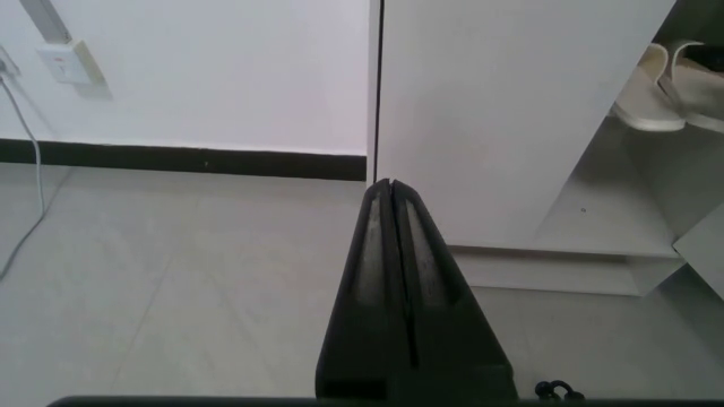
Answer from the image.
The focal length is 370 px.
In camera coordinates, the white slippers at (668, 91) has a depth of 48.2 centimetres.
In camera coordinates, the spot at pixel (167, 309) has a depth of 69.3 centimetres.
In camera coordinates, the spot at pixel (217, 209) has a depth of 83.4 centimetres.
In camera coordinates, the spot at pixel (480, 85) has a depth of 39.2 centimetres.
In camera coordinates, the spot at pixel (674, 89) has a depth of 48.1 centimetres.
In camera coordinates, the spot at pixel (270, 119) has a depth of 78.8 centimetres.
